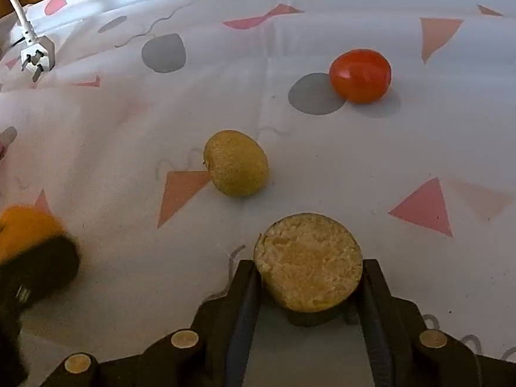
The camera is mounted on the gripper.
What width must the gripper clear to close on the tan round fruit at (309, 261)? approx. 3.0 cm
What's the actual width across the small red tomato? approx. 3.0 cm
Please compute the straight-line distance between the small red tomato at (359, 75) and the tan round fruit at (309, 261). approx. 10.0 cm
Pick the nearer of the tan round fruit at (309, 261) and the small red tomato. the tan round fruit
